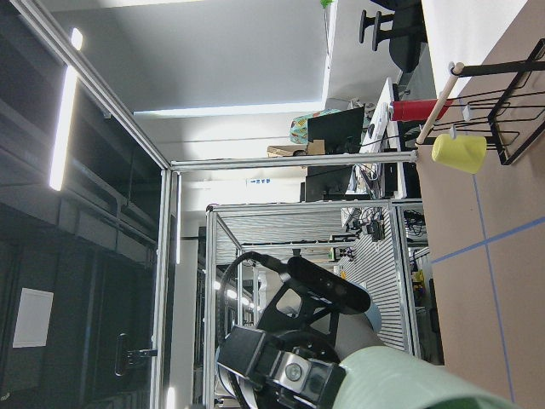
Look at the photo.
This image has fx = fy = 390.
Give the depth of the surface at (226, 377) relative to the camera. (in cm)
About 34.7 centimetres
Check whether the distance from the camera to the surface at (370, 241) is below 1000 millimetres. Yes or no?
No
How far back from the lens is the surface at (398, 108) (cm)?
About 126.2 centimetres
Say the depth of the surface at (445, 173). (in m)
About 1.167 metres
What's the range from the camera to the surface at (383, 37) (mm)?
About 2623 millimetres
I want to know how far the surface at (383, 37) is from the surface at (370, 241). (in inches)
About 53.8 inches
